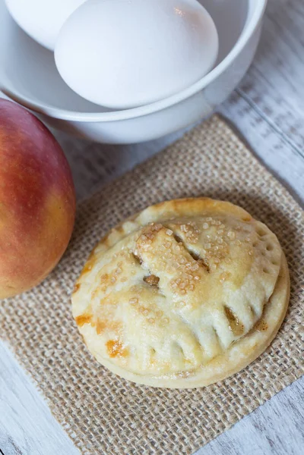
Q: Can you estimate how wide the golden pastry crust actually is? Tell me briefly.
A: Best guess: 0.077 metres.
